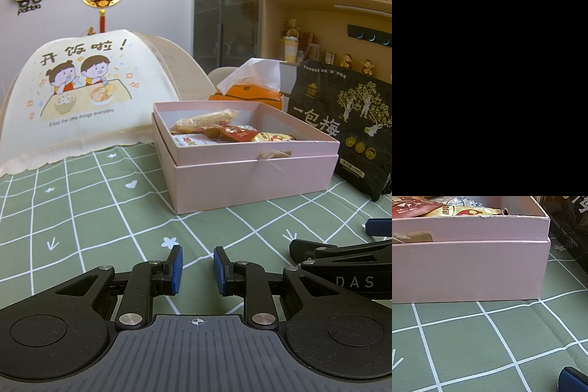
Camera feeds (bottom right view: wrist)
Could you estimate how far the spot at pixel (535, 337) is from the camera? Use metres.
0.18 m.
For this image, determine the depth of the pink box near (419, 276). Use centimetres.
Its depth is about 19 cm.
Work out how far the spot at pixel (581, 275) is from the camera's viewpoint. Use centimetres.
Around 25 cm.
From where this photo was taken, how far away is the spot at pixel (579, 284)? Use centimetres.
About 23 cm from the camera.
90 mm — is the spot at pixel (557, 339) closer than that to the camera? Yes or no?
no
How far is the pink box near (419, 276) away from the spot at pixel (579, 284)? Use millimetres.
Roughly 134 mm in a straight line.
